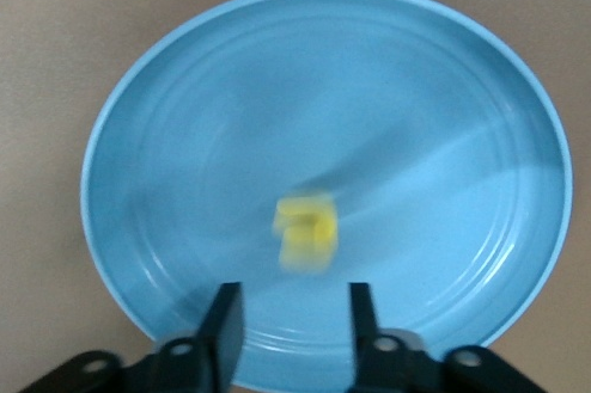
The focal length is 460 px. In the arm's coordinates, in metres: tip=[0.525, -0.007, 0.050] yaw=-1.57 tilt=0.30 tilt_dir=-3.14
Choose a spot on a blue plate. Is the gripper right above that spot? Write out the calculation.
Blue plate: at (364, 93)
Going straight down, the gripper lands at: (300, 223)
Offset right in the picture: about 0.027 m
Offset up in the picture: about 0.062 m
Picture right, in the arm's axes = (cos(yaw), sin(yaw)) = (cos(-1.57), sin(-1.57)) = (0.001, -1.000)
Picture up, in the arm's axes = (-sin(yaw), cos(yaw)) = (1.000, 0.001)
Move = offset right * picture right + offset up * picture up = 0.027 * (0.001, -1.000) + 0.062 * (1.000, 0.001) = (0.062, -0.027) m
Goal = tip + move = (0.525, -0.007) + (0.062, -0.027) = (0.587, -0.034) m
Length of the move = sqrt(0.062^2 + (-0.027)^2) = 0.068 m
Lined up (within 0.02 m)? 0.068 >= 0.02, so no
